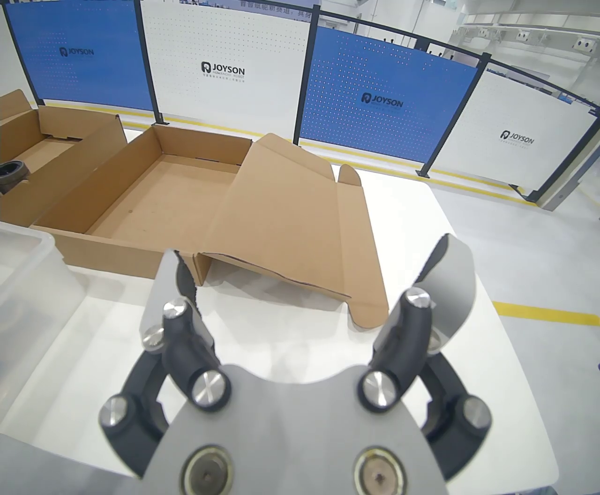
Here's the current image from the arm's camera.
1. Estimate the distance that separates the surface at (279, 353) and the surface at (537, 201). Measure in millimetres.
3590mm.
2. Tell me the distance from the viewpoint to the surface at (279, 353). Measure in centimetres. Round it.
26cm.
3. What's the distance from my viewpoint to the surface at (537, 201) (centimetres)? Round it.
244cm.
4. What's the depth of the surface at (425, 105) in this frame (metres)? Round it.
2.03m.
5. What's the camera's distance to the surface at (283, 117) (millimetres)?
2262mm.
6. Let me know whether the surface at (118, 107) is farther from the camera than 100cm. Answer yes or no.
Yes.
